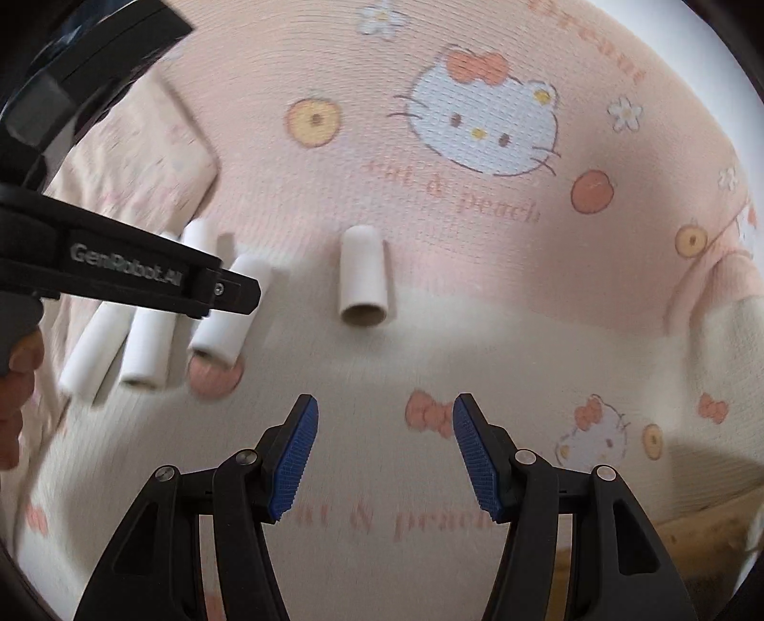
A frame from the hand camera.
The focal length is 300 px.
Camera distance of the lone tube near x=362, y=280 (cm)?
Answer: Somewhere near 30.6 cm.
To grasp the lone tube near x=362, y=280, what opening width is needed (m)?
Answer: I'd estimate 0.052 m.
